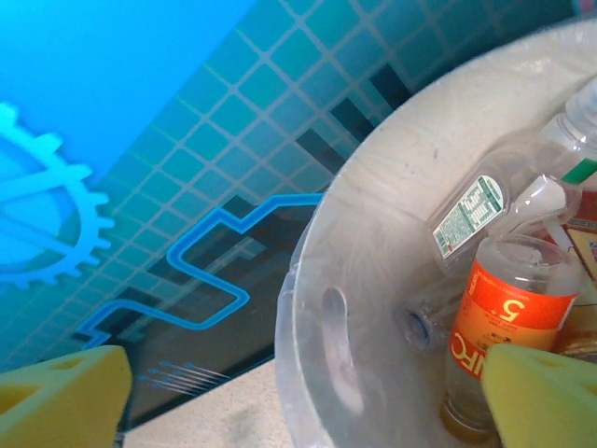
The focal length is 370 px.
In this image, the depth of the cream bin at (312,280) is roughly 10.0 inches.
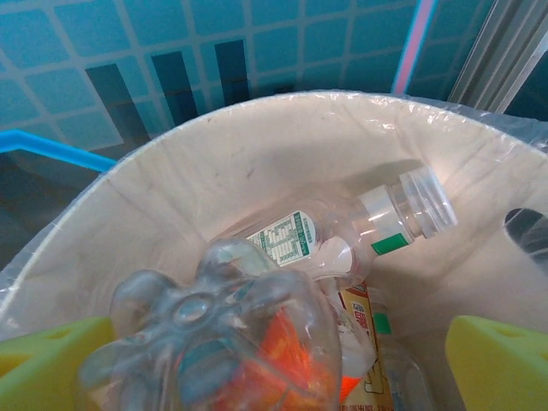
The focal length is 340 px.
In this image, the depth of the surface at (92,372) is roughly 3.3 inches.
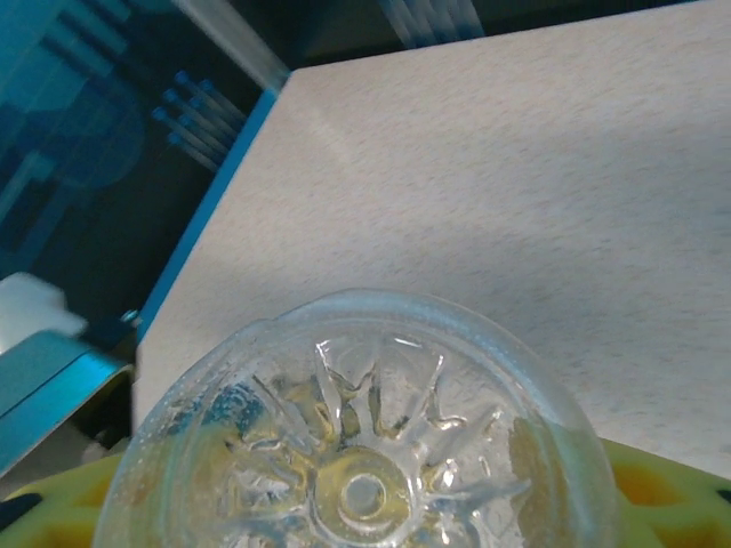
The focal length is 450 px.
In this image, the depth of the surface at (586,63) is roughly 17.6 inches.
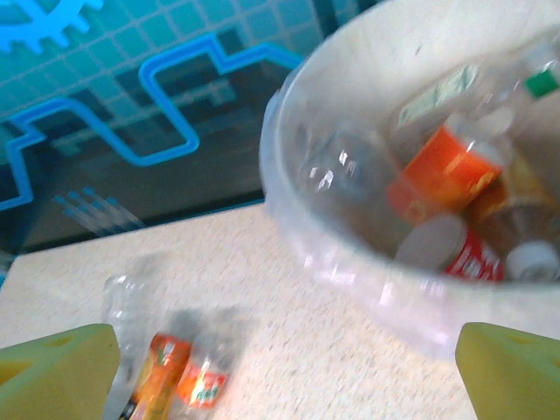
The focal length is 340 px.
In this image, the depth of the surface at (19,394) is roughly 2.4 inches.
